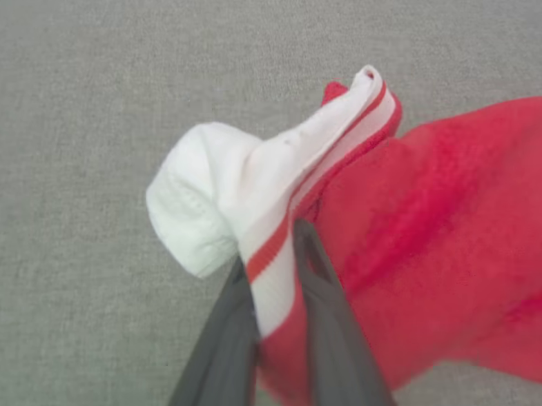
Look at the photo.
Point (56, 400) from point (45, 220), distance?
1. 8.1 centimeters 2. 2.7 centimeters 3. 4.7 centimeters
1
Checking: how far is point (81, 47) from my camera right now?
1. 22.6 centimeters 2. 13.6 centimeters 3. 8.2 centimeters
1
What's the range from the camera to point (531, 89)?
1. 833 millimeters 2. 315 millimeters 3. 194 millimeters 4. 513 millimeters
3
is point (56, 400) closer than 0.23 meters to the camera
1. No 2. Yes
2
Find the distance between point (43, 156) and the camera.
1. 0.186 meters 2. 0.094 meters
1
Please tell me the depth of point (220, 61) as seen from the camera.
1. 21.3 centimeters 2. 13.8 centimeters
1
